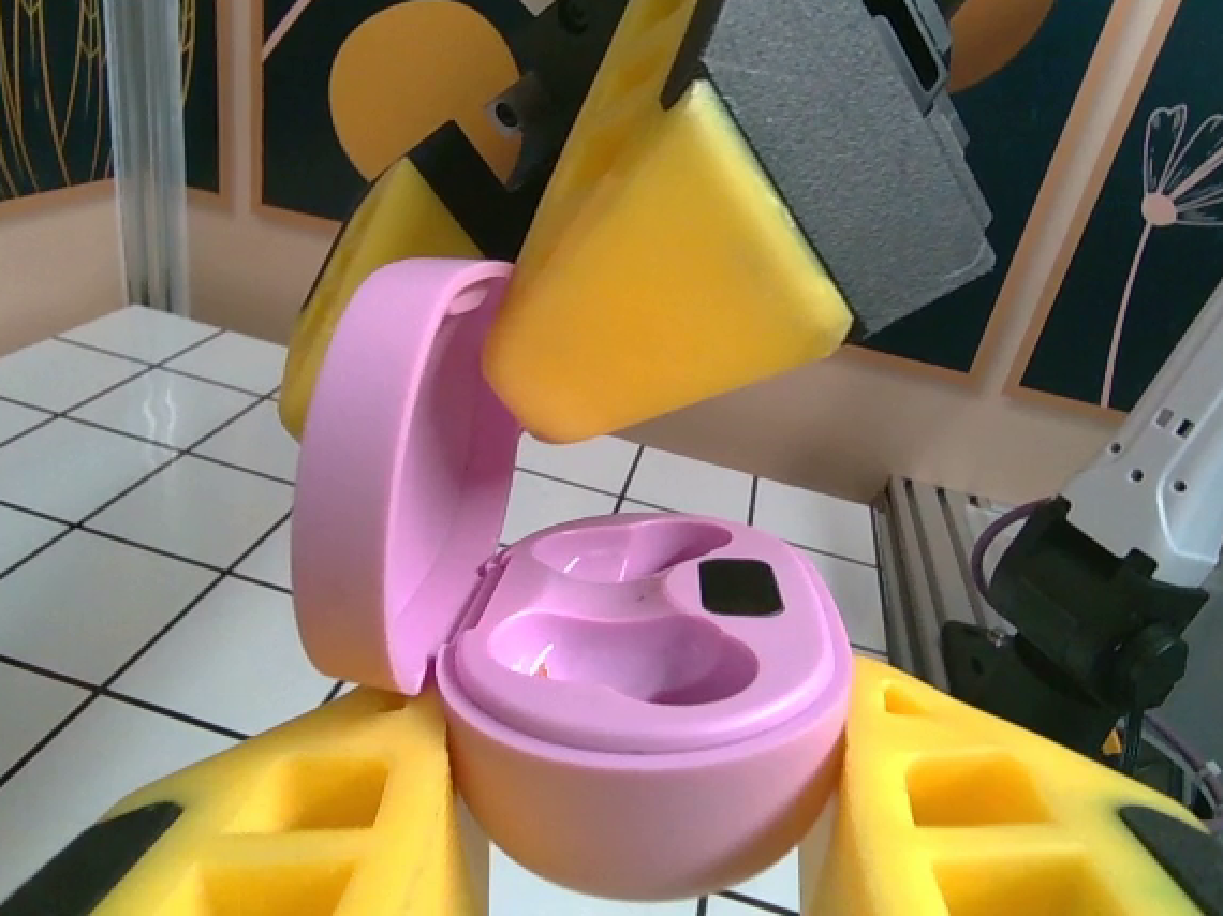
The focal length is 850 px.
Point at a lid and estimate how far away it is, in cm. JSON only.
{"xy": [393, 477], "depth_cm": 6.4}
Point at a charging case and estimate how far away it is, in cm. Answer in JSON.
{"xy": [646, 711], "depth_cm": 6.7}
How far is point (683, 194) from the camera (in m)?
0.09
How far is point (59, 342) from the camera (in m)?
0.70
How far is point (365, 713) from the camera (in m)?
0.07
